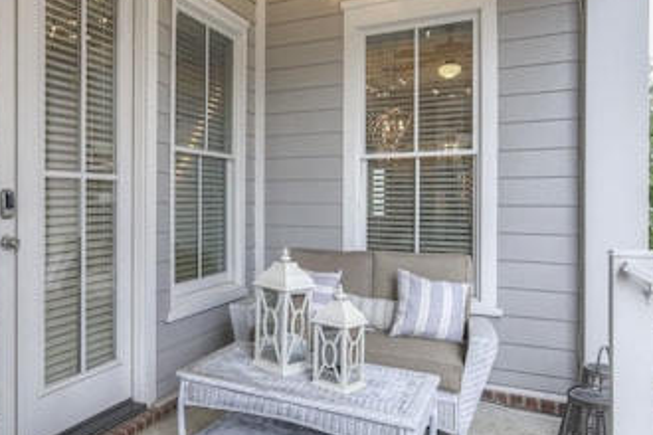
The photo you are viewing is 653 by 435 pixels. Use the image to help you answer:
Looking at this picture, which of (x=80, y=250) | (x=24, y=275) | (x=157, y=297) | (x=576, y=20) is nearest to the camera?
(x=24, y=275)

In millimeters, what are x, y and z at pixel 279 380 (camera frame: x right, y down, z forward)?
(-213, 681, 2265)

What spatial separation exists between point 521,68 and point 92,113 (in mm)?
2664

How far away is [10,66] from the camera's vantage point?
2.03m

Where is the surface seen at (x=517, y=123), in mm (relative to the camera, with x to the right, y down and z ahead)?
(1143, -599, 3712)

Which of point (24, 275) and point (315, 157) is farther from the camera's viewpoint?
point (315, 157)

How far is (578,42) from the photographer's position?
3.59 meters

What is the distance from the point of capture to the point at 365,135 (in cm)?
408

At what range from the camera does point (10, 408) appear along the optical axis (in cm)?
209

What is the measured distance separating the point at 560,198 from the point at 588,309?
668 millimetres

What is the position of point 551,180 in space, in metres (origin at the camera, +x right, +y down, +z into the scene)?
(1.31, -0.23, 3.67)

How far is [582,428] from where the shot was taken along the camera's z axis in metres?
2.47

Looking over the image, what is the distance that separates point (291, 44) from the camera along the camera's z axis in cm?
413

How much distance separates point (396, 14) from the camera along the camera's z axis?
391 centimetres

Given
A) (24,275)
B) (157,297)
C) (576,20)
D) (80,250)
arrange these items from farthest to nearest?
(576,20) → (157,297) → (80,250) → (24,275)

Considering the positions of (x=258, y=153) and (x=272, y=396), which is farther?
(x=258, y=153)

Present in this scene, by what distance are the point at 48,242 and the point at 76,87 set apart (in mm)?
783

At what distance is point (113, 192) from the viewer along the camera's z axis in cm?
275

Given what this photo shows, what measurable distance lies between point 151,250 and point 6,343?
975 mm

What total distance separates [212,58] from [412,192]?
5.60 feet

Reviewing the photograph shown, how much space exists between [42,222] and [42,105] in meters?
0.54

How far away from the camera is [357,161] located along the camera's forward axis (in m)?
4.05

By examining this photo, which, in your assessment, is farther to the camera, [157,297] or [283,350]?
[157,297]
